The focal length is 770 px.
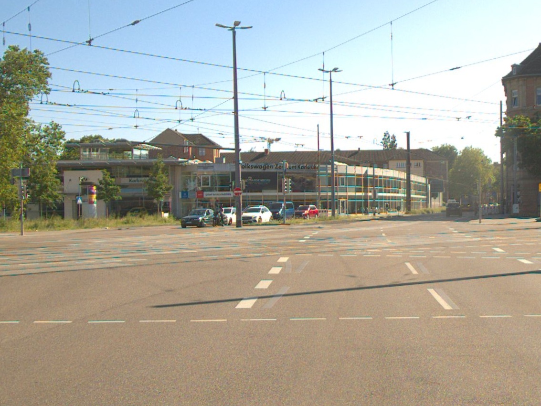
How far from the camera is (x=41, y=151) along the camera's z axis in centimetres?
7813

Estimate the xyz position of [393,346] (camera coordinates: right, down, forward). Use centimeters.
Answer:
(138, 154, 857)

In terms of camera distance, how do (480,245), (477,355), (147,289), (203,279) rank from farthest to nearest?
(480,245)
(203,279)
(147,289)
(477,355)

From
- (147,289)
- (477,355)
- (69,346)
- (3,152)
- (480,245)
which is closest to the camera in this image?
(477,355)

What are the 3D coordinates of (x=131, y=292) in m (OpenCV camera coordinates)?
(-2.57, 1.58, 14.66)

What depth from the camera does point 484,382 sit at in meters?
6.77

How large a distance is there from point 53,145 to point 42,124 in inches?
92.4

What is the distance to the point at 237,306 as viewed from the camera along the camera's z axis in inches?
489

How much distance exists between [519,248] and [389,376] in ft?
64.4

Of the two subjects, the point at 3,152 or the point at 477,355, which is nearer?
the point at 477,355

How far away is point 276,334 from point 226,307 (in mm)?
2956

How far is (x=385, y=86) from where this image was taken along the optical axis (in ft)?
93.8

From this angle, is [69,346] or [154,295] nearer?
[69,346]

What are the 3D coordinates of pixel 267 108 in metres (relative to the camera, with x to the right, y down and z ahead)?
(-0.11, -3.91, 33.82)

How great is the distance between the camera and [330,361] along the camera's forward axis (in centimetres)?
775

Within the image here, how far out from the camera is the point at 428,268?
61.6 feet

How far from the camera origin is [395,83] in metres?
28.3

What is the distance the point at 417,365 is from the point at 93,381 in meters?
3.06

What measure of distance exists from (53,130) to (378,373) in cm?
7863

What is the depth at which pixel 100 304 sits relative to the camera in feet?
41.9

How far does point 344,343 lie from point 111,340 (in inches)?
108

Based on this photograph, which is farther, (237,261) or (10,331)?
(237,261)

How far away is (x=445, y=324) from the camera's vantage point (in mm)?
10250
